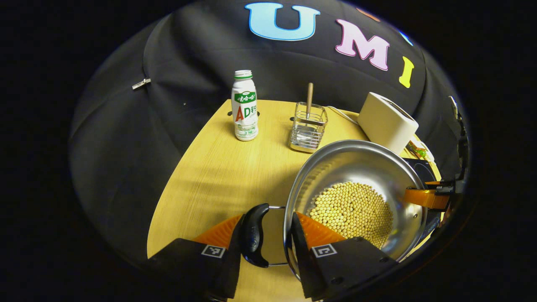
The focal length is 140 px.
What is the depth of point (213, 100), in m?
0.573
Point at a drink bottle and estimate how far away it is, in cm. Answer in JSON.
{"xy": [244, 107], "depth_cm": 26.8}
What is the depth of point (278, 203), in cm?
22.8
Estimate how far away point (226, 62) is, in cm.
43.6
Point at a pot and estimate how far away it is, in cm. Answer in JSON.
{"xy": [356, 167], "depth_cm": 20.8}
